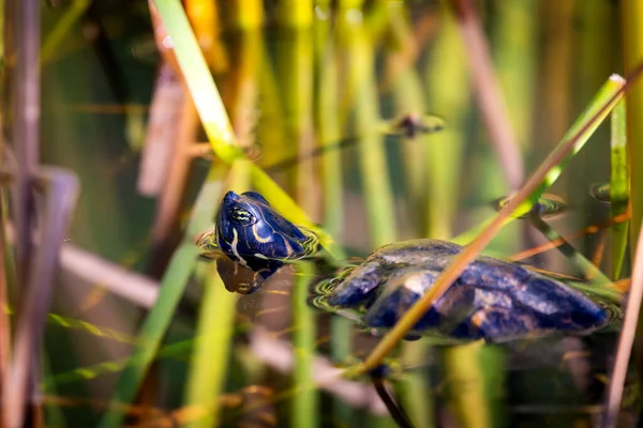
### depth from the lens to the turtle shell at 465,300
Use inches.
26.9 inches

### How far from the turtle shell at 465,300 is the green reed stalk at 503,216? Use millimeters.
111 millimeters

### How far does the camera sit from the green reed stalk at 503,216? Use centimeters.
58.6 centimeters

